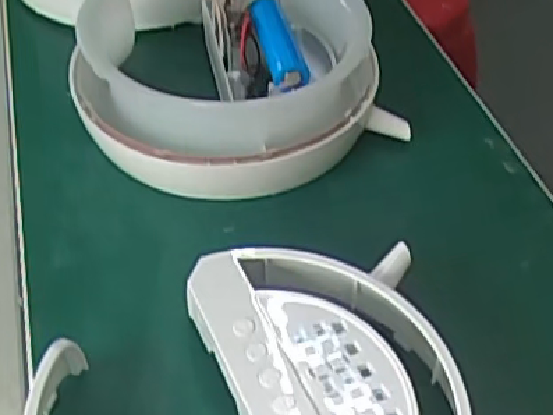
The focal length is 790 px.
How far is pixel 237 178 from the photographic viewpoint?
1.205 feet

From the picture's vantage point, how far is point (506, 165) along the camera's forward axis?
398mm

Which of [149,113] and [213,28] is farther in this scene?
[213,28]

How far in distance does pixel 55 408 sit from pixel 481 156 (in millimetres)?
241

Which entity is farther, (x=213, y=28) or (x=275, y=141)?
(x=213, y=28)

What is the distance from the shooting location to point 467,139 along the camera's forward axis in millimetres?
412

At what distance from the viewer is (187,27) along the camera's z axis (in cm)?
49.5

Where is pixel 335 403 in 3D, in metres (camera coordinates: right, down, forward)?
(0.020, 0.067, 0.270)

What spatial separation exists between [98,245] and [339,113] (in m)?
0.13

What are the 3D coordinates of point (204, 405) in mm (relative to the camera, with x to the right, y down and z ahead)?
(-28, 76, 300)

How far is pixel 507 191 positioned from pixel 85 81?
214 mm

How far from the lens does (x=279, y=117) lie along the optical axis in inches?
14.12

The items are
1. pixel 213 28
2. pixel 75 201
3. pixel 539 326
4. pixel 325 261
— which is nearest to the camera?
pixel 325 261

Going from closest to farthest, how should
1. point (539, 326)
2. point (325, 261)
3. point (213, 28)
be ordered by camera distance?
point (325, 261), point (539, 326), point (213, 28)

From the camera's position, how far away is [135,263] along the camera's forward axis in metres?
0.35

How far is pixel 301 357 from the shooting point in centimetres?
28.2

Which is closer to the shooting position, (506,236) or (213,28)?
(506,236)

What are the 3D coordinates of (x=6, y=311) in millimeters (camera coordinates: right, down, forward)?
(-116, 44, 334)

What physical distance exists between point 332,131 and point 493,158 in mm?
92

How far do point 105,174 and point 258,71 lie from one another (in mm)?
103

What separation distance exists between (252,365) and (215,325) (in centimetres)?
2.2

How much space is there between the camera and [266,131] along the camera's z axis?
36.4 cm

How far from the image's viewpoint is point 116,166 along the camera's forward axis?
0.40 m
